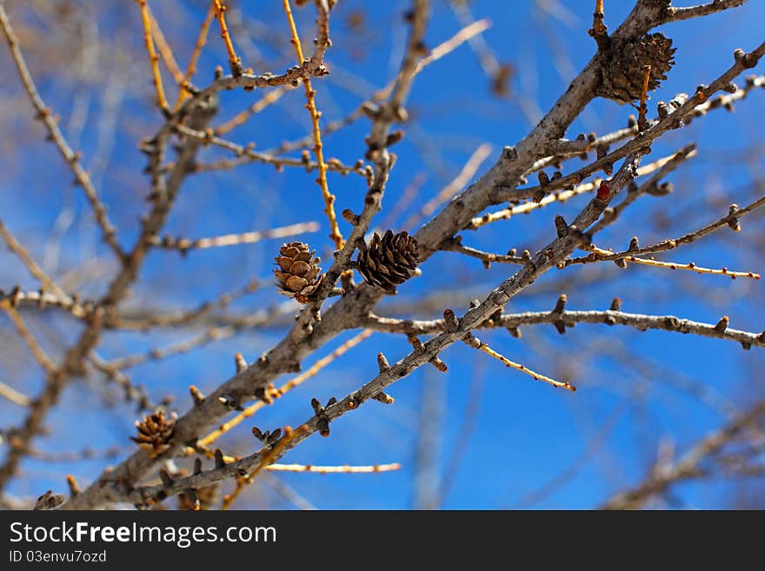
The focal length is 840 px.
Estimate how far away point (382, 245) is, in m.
0.25
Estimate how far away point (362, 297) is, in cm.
29.3
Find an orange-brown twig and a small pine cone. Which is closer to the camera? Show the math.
Orange-brown twig: pixel (674, 265), depth ~ 23.7 cm
Small pine cone: pixel (632, 65), depth ~ 26.6 cm
Comparison: 23.7 < 26.6
Closer: orange-brown twig
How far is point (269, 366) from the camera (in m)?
0.31
